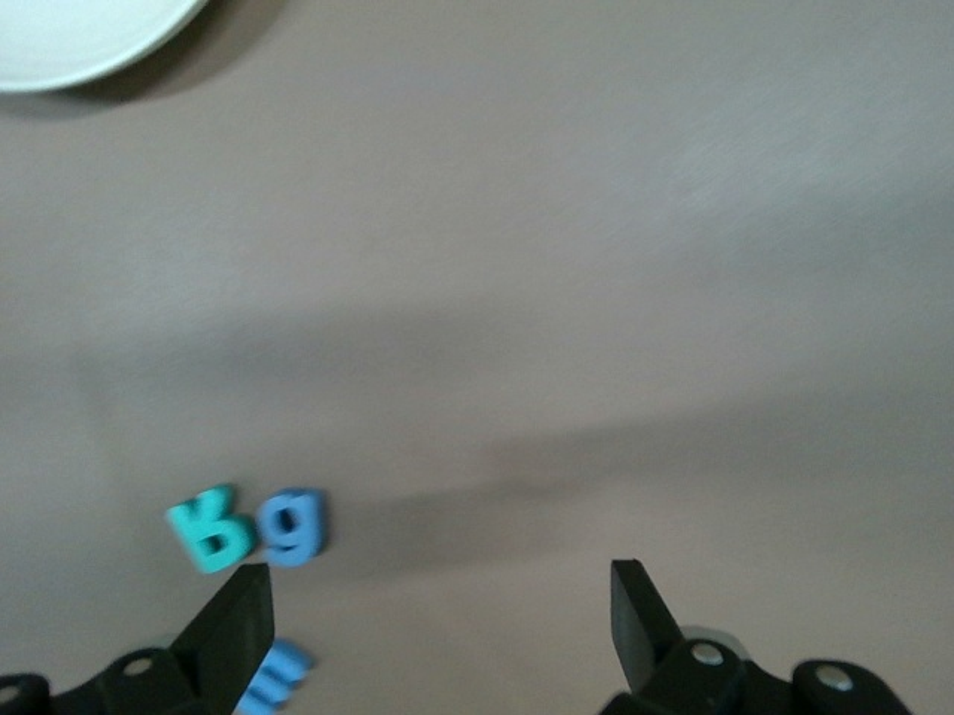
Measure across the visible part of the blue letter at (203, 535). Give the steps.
True span ≈ 2.7 cm
Edges: (184, 546), (238, 515)
Span in pixels = √((238 − 184)² + (546 − 515)²) = 62 px
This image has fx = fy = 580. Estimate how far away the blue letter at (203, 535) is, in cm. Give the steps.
Distance = focal length × true span / span in pixels = 580 × 2.7 / 62 = 25.3 cm
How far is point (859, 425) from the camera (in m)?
0.231
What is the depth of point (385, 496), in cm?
25.0
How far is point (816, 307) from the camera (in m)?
0.225
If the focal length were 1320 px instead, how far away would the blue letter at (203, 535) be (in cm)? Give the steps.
Distance = focal length × true span / span in pixels = 1320 × 2.7 / 62 = 57.5 cm
